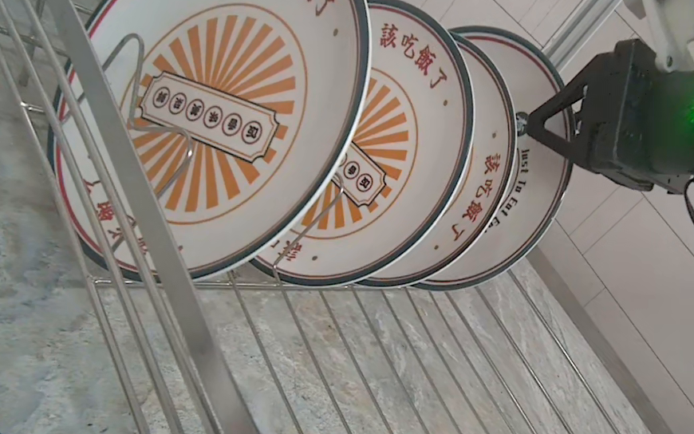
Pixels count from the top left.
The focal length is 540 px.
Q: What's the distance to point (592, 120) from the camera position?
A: 0.316 meters.
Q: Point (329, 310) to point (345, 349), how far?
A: 0.029 meters.
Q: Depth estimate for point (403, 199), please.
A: 0.331 meters.
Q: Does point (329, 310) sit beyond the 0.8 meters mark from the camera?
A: No.
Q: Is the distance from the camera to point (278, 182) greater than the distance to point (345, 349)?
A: No.
